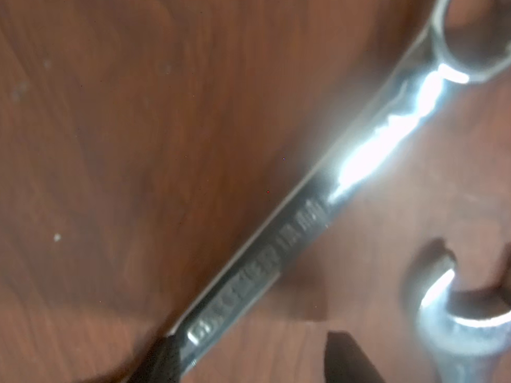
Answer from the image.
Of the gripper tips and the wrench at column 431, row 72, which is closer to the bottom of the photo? The gripper tips are closer to the bottom edge than the wrench at column 431, row 72.
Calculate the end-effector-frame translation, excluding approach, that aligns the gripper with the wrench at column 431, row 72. 0.037 m to the right and 0.067 m up in the tool frame.
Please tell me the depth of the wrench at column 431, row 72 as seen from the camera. I'd say 0.074 m.
